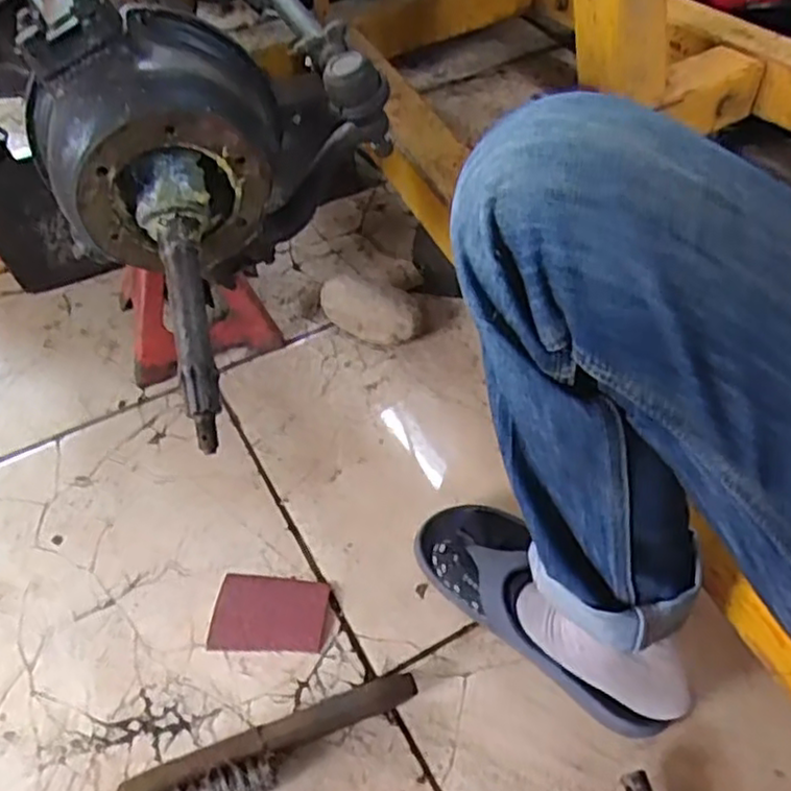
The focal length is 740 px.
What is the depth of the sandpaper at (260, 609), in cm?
67.4
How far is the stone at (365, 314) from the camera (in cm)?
87.4
